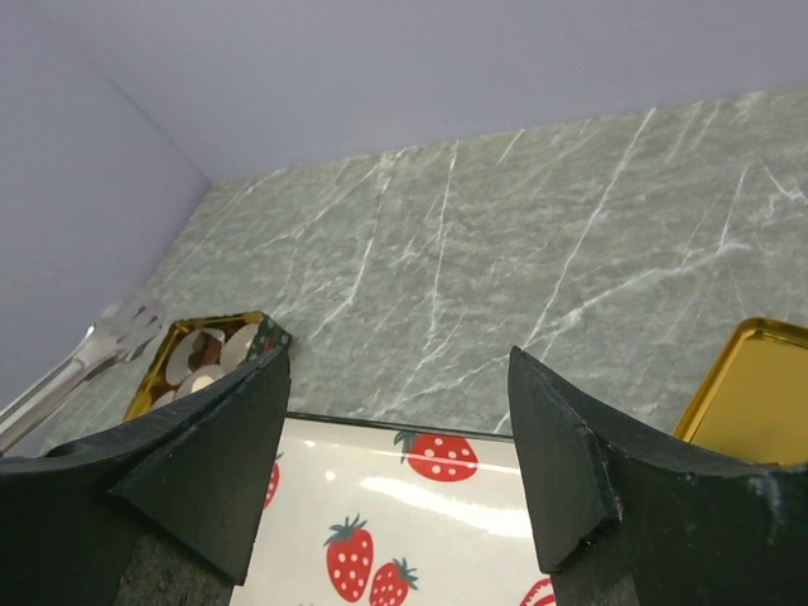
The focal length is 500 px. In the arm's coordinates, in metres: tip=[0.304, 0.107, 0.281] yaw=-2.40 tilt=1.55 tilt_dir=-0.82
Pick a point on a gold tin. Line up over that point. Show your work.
Gold tin: at (748, 410)
Where the gripper would land: (589, 549)
Error right in the image: about 0.123 m
Error up in the image: about 0.074 m
Image right, in the arm's axes = (cos(yaw), sin(yaw)) = (cos(-2.40), sin(-2.40)) = (-0.737, -0.675)
Image up, in the arm's axes = (-sin(yaw), cos(yaw)) = (0.675, -0.737)
Move = error right * image right + error up * image up = 0.123 * (-0.737, -0.675) + 0.074 * (0.675, -0.737) = (-0.041, -0.138) m
Target = tip + move = (0.304, 0.107) + (-0.041, -0.138) = (0.263, -0.031) m
Length of the move = sqrt((-0.041)^2 + (-0.138)^2) = 0.144 m
Lined up before moving (within 0.02 m)? 0.144 >= 0.02, so no
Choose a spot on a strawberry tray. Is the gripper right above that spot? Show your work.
Strawberry tray: at (385, 514)
Where the gripper would land: (589, 549)
Error right in the image: about -0.160 m
Error up in the image: about 0.040 m
Image right, in the arm's axes = (cos(yaw), sin(yaw)) = (cos(-2.40), sin(-2.40)) = (-0.737, -0.675)
Image up, in the arm's axes = (-sin(yaw), cos(yaw)) = (0.675, -0.737)
Move = error right * image right + error up * image up = -0.160 * (-0.737, -0.675) + 0.040 * (0.675, -0.737) = (0.145, 0.079) m
Target = tip + move = (0.304, 0.107) + (0.145, 0.079) = (0.449, 0.186) m
Length of the move = sqrt(0.145^2 + 0.079^2) = 0.165 m
Lined up (within 0.02 m)? 0.165 >= 0.02, so no
